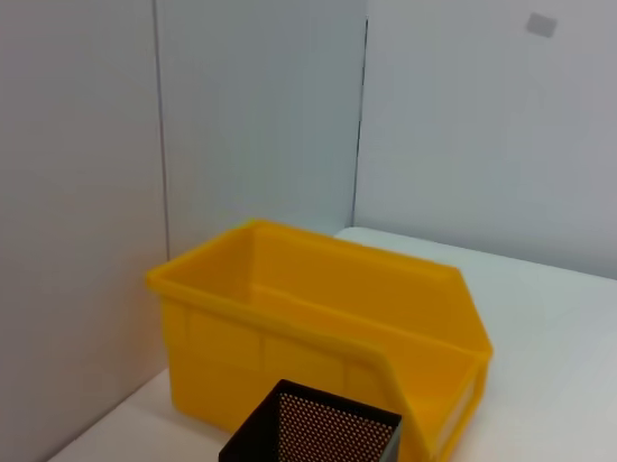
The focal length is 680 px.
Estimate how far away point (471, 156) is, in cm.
82.1
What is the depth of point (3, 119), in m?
0.39
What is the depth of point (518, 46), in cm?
75.9
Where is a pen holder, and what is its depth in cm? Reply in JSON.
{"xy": [313, 455], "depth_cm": 38.7}
